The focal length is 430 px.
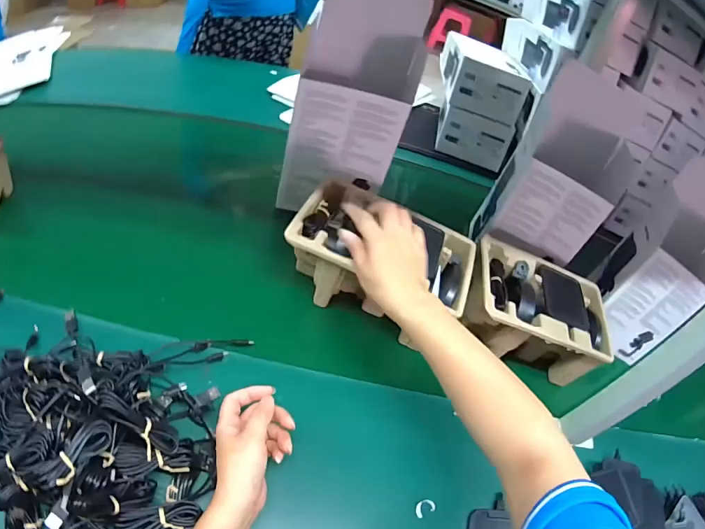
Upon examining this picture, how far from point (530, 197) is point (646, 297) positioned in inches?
10.42

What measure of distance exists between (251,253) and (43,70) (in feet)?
2.796

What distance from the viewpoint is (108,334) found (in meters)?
0.435

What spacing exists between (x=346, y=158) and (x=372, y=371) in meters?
0.304

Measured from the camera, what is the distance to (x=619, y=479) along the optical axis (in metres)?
0.468

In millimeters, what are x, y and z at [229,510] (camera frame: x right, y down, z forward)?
(-100, 203, 303)

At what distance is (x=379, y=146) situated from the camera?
581 mm

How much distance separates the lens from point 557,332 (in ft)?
1.695

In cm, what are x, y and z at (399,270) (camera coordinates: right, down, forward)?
(4.8, 0.6, 43.5)

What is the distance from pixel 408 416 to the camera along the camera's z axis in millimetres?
468

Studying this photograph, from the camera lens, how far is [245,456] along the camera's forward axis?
1.085 ft

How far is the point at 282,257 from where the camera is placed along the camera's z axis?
1.994ft

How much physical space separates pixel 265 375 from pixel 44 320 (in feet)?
0.961

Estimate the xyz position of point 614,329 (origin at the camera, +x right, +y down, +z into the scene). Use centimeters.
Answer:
(48.3, 10.0, 67.6)

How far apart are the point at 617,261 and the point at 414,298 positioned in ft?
1.526

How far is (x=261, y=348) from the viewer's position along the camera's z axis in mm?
490

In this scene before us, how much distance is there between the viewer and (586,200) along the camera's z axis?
567 millimetres
